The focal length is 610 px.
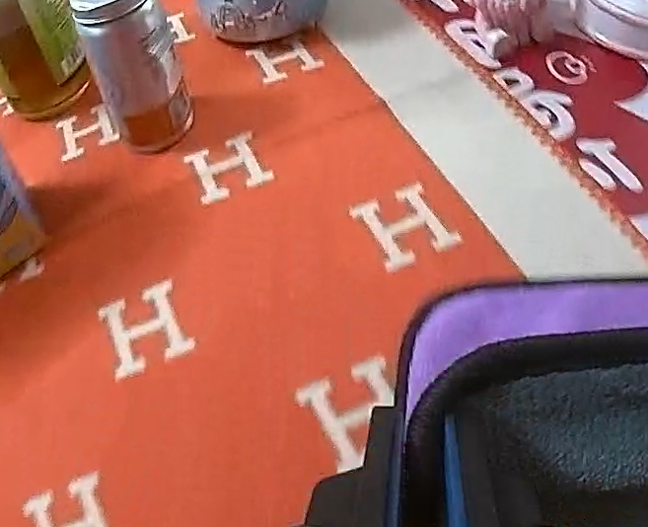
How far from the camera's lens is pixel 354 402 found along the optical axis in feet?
0.893

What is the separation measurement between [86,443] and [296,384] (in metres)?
0.110

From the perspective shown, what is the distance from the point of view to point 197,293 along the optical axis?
31.5cm

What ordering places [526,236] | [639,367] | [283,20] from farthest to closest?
1. [283,20]
2. [526,236]
3. [639,367]

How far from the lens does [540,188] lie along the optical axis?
0.330m

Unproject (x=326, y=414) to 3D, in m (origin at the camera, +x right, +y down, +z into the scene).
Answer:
(0.000, 0.068, 0.270)

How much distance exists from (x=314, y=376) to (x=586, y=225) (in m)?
0.170

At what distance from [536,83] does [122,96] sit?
0.883 feet

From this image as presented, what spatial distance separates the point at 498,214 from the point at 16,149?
1.108ft

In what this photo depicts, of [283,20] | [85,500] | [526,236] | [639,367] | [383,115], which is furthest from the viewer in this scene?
[283,20]

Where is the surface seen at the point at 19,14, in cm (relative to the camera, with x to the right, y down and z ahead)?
(-20.9, -16.4, 34.6)

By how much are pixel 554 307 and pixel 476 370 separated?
17.5 cm

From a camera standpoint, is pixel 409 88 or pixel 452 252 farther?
pixel 409 88

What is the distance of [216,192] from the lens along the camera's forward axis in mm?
351

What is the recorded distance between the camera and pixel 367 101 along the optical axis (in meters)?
0.384

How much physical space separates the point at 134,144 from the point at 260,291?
0.464 ft

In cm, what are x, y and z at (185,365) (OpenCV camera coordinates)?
(-6.9, 5.0, 29.2)

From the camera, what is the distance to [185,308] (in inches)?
12.22

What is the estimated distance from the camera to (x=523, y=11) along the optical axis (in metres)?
0.382

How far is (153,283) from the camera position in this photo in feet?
1.051

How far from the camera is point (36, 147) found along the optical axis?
15.68 inches

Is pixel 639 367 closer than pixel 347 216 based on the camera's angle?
Yes

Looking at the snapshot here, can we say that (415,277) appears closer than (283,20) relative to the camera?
Yes
